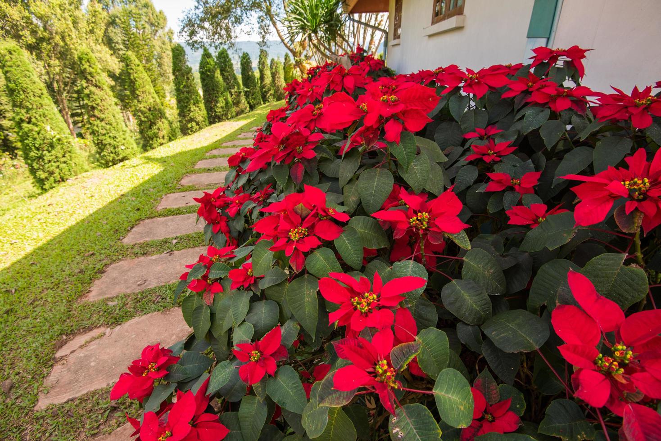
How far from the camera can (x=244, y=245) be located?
107cm

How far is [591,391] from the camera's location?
1.15 ft

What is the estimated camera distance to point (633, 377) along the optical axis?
0.35 metres

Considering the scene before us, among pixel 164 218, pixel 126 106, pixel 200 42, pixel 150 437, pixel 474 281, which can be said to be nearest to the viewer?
pixel 150 437

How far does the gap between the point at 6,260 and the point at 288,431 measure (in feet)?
11.7

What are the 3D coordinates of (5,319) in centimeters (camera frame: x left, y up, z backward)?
(219, -67, -212)

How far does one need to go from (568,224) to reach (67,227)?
4.21m

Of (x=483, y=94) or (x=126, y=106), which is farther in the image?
(x=126, y=106)

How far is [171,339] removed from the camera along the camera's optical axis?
5.86ft

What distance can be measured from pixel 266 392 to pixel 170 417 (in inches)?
6.7

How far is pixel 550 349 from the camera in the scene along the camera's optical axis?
560mm

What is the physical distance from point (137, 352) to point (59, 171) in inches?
215

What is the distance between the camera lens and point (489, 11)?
2.25 metres

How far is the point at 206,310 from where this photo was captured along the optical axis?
0.83 metres

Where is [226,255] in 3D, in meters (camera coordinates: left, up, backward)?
(0.30, -0.10, -0.90)

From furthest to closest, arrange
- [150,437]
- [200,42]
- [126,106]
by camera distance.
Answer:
[200,42]
[126,106]
[150,437]

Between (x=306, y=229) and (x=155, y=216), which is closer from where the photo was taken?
(x=306, y=229)

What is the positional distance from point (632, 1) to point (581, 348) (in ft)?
5.31

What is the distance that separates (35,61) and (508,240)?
20.8m

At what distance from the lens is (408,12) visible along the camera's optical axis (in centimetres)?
462

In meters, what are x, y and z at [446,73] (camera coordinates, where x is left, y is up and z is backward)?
(-0.47, 0.59, -1.26)

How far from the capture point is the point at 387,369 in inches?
17.7

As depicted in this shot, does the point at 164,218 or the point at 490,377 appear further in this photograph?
the point at 164,218
